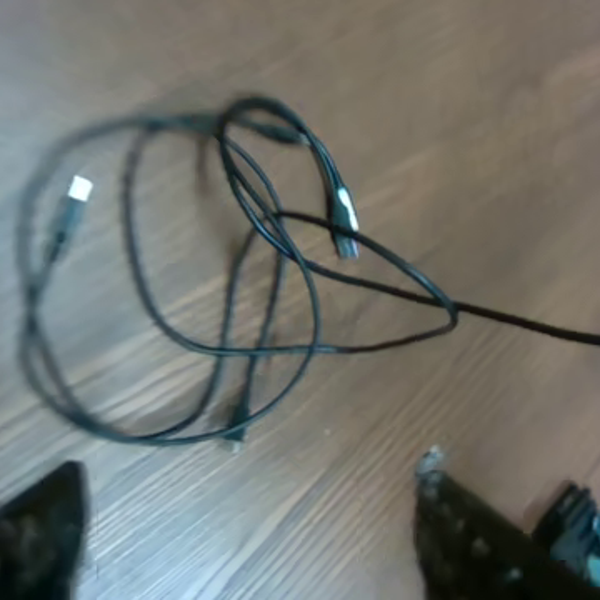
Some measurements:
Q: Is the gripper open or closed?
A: The gripper is open.
Q: Along the tool's pointing axis, how far past the tip is the silver-tipped plug at (77, 187) (millimeters)? Digits only.
A: 240
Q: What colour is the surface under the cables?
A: Greyish brown
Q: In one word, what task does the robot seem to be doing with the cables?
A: Untangling
